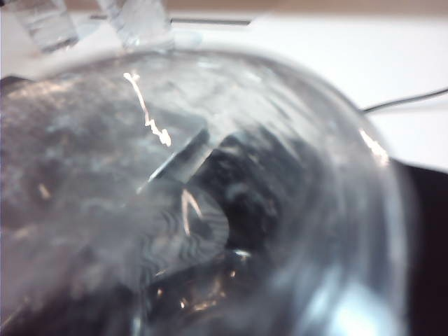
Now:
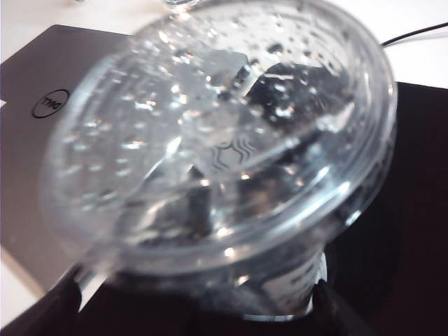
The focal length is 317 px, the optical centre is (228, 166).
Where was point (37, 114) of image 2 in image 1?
out of view
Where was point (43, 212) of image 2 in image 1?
out of view
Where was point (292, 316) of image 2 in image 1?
out of view
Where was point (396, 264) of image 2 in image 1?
out of view
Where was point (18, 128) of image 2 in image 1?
out of view
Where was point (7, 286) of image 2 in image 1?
out of view
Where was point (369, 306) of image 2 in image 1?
out of view
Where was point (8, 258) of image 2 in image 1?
out of view
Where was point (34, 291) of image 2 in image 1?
out of view
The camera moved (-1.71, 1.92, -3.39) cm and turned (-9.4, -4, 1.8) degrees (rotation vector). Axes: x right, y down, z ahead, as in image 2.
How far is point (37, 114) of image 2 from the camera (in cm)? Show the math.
Match in image 1: out of view, so can't triangulate
Estimated depth: about 30.8 cm
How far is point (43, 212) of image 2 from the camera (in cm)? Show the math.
Match in image 1: out of view, so can't triangulate
Estimated depth: about 22.6 cm
